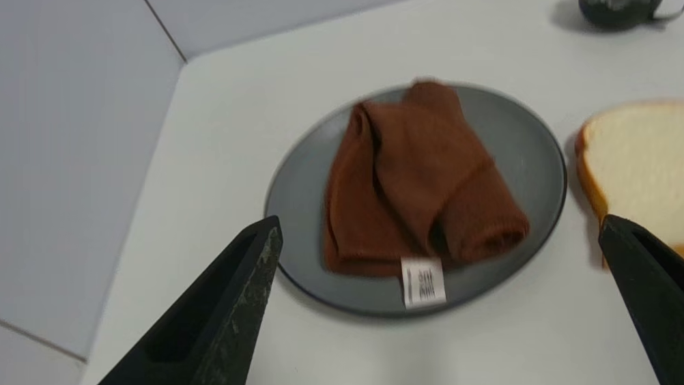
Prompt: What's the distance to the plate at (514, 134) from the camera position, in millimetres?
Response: approximately 345 mm

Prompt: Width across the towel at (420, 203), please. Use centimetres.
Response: approximately 11.8 cm

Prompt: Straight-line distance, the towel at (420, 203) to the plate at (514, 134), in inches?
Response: approximately 4.4 in

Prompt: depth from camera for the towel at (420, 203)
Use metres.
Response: approximately 0.285 m

